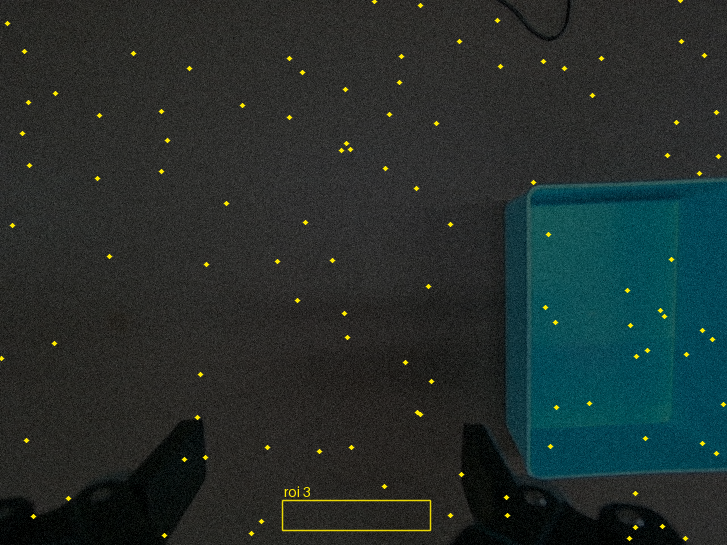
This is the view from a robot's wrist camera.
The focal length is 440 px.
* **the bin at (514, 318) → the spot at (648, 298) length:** 19.3 cm.
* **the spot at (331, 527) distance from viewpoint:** 58.5 cm.
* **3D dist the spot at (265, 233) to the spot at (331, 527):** 40.0 cm.
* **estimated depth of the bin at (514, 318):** 51.4 cm.
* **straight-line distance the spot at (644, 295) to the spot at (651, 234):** 7.8 cm.
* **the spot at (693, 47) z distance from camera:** 52.7 cm.
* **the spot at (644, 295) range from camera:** 55.6 cm.
